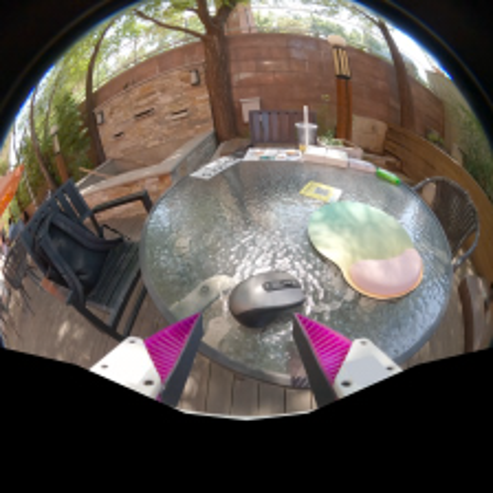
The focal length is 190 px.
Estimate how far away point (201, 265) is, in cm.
29.5
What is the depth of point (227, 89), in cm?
240.8
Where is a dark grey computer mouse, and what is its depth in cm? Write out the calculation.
Pixel: (258, 300)
Edge pixels: (253, 277), (276, 315)
Apparent size = sqrt((276 - 253)^2 + (315 - 277)^2) = 44 px
True size ≈ 5.2 cm
Distance from the camera = focal length * true size / apparent size = 190 * 5.2 / 44 = 22.5 cm
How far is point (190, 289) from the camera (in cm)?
26.3
